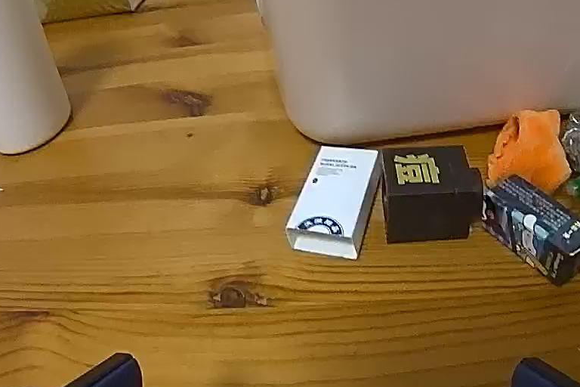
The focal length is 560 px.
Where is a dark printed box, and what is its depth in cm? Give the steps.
Position in the image: (543, 228)
Edge pixels: (515, 255), (554, 199)
Apparent size = sqrt((554 - 515)^2 + (255 - 199)^2) = 68 px
True size ≈ 3.1 cm
Depth = focal length * true size / apparent size = 560 * 3.1 / 68 = 25.5 cm
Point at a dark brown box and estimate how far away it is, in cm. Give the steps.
Position in the image: (430, 193)
Edge pixels: (381, 196), (482, 192)
Apparent size = sqrt((482 - 381)^2 + (196 - 192)^2) = 101 px
True size ≈ 4.5 cm
Depth = focal length * true size / apparent size = 560 * 4.5 / 101 = 25.0 cm
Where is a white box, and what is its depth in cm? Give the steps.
Position in the image: (335, 199)
Edge pixels: (301, 190), (371, 210)
Apparent size = sqrt((371 - 301)^2 + (210 - 190)^2) = 73 px
True size ≈ 3.5 cm
Depth = focal length * true size / apparent size = 560 * 3.5 / 73 = 26.8 cm
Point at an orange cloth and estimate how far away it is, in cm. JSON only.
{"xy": [527, 150], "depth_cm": 26.2}
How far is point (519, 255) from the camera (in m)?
0.251
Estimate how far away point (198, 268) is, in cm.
26.2
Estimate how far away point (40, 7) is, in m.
0.467
